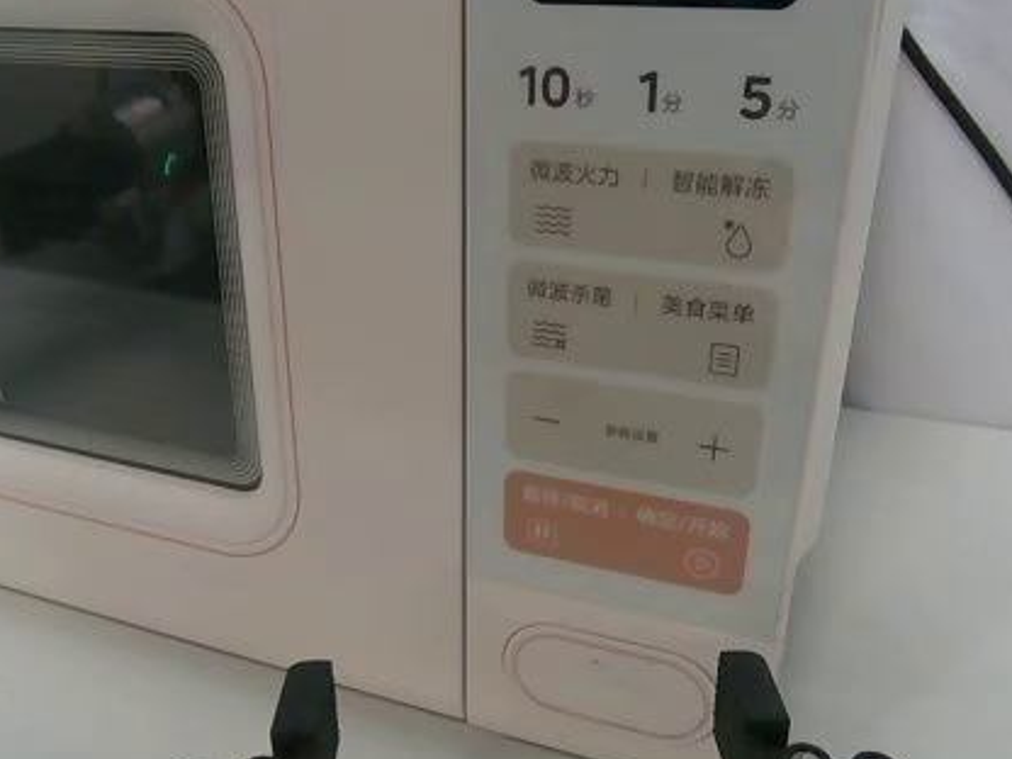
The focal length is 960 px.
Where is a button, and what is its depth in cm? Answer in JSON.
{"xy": [616, 677], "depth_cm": 25.1}
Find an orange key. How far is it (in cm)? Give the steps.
Pixel: (628, 531)
Opposite edges: (503, 510), (745, 554)
Size in the image = sqrt((745 - 503)^2 + (554 - 510)^2) = 246 px
True size: about 5.9 cm
Depth = focal length * true size / size in the image = 960 * 5.9 / 246 = 23.0 cm
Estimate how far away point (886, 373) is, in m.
0.507
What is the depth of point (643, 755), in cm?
25.9
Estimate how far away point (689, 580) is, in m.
0.231
